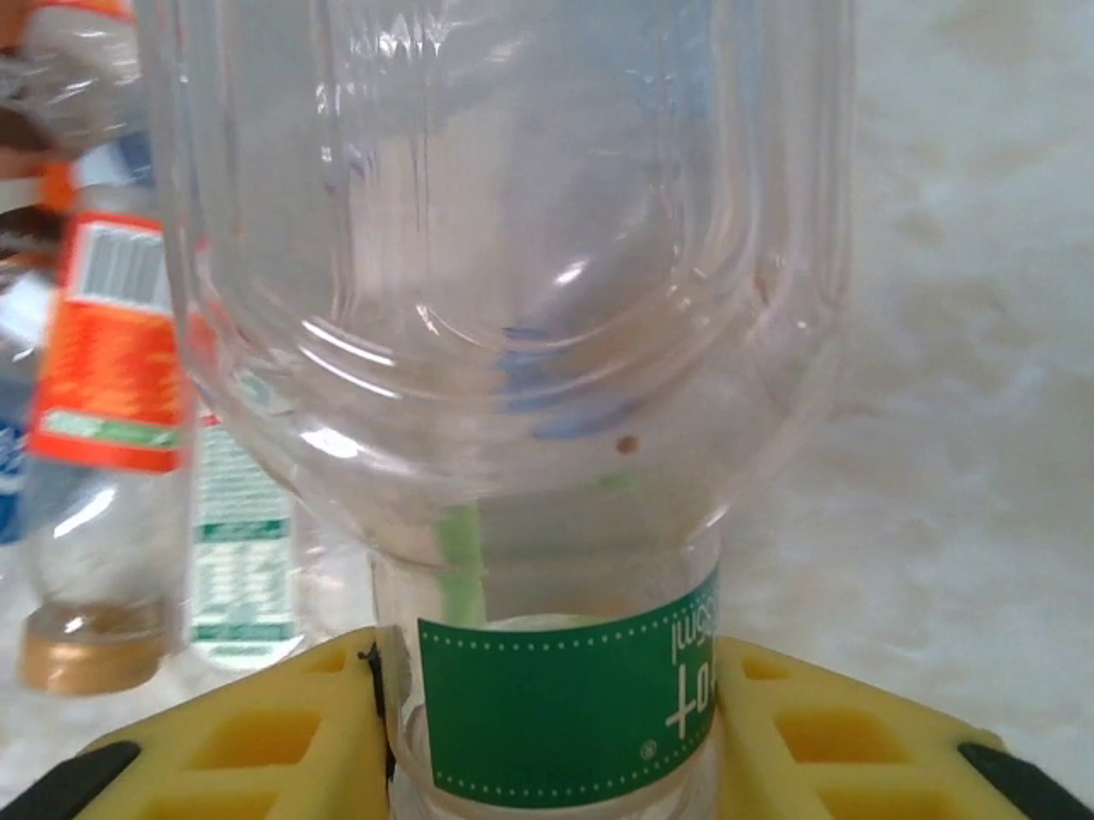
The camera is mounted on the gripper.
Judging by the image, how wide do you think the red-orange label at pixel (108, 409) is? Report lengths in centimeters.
3.7
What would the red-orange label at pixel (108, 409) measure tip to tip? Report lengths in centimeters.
7.4
